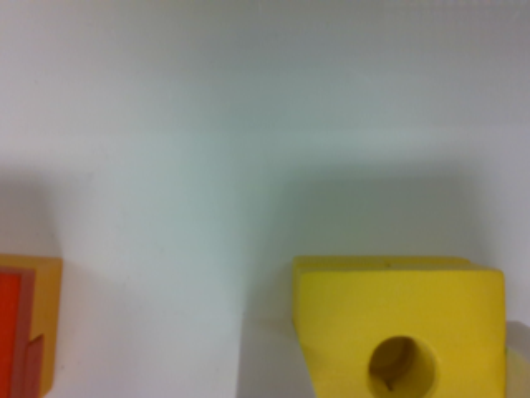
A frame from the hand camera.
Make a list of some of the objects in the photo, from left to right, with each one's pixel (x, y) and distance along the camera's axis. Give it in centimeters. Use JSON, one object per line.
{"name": "red and orange block", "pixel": [30, 287], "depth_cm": 13.1}
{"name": "yellow block with hole", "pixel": [366, 327], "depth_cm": 12.5}

